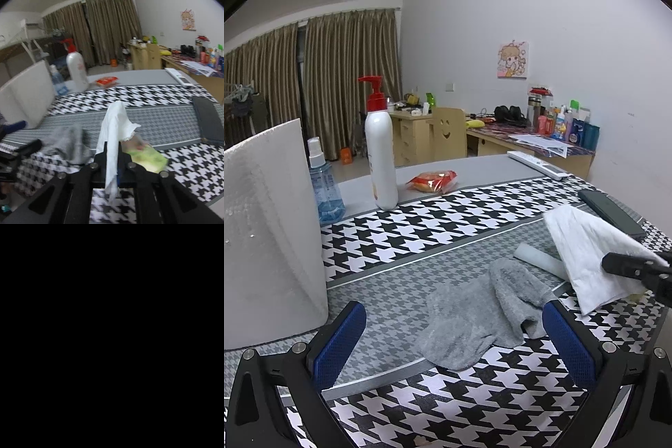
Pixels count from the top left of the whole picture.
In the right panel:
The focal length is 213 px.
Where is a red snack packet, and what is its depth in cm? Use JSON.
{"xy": [433, 181], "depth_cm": 34.5}
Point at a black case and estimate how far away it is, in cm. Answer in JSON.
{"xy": [612, 212], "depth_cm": 31.5}
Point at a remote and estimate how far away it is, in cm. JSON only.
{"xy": [538, 165], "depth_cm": 46.1}
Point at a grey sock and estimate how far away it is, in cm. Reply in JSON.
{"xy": [480, 317], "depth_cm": 16.5}
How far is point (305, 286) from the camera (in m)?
0.12
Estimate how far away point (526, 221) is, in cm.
29.5
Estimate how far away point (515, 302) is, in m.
0.15
